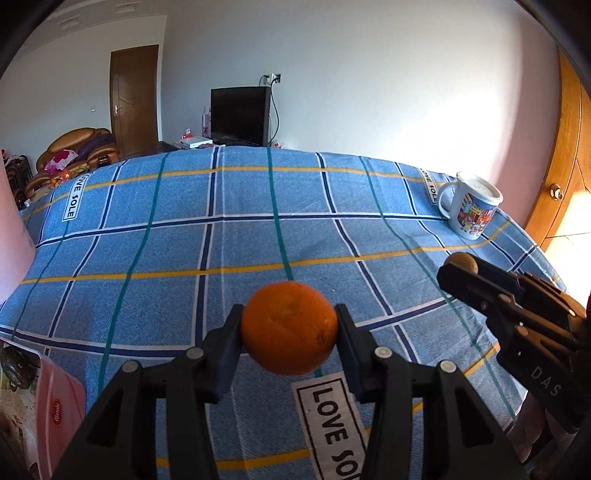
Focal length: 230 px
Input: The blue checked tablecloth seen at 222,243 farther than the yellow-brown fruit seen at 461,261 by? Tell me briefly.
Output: The blue checked tablecloth seen at 222,243 is farther by 0.114 m.
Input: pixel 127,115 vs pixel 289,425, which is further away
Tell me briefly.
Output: Pixel 127,115, by depth.
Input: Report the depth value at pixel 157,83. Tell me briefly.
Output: Roughly 2.586 m from the viewpoint.
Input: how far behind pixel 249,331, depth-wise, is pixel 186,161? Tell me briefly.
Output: Something like 0.180 m.
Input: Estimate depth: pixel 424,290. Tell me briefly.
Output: Close to 0.199 m.
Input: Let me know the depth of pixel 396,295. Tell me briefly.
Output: Roughly 0.193 m from the viewpoint.
